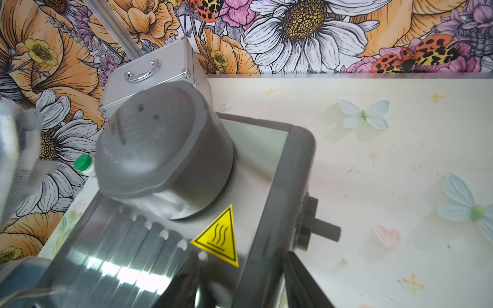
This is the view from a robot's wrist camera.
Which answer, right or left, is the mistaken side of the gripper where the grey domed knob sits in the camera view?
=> right
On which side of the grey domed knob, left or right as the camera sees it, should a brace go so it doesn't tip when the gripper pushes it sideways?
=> left
